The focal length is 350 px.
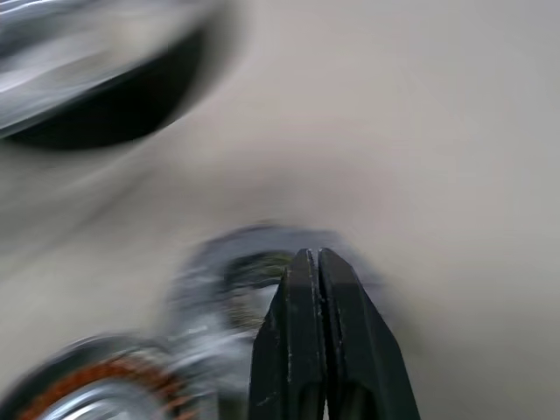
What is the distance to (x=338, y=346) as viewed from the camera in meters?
0.066

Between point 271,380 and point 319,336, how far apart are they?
0.013 meters

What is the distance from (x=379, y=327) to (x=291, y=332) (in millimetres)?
17

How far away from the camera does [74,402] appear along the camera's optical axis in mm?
116

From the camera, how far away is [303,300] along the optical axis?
73 mm

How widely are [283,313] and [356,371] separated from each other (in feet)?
0.059

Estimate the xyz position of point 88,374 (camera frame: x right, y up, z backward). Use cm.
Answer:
(-6.6, -5.8, -12.1)

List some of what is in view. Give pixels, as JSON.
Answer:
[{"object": "blurred lid", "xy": [237, 280]}]

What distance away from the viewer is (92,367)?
0.122m

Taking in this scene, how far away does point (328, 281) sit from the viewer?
0.078 metres

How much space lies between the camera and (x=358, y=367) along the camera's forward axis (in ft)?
0.201

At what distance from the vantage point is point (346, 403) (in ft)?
0.201

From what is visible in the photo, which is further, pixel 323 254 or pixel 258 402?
pixel 323 254

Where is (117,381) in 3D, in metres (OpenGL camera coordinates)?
(-0.055, -0.059, -0.118)

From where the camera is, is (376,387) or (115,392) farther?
(115,392)

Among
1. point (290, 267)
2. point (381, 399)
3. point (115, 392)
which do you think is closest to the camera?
point (381, 399)

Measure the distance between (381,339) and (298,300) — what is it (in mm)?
18

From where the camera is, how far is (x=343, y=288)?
76 mm
